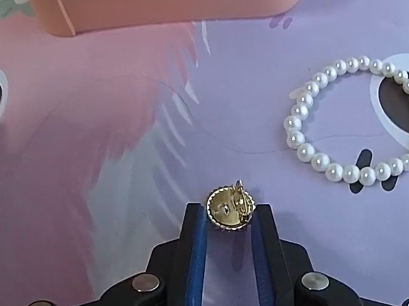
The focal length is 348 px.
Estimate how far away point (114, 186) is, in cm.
14.4
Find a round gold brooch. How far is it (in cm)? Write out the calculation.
Location: (230, 208)
Opposite edges: (223, 186), (238, 230)
Size in the image = sqrt((238 - 223)**2 + (230 - 186)**2) = 46 px
Physical size ~ 1.8 cm
Depth = focal length * physical size / size in the image = 348 * 1.8 / 46 = 13.6 cm
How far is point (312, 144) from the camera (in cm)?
15.2
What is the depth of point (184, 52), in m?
0.181
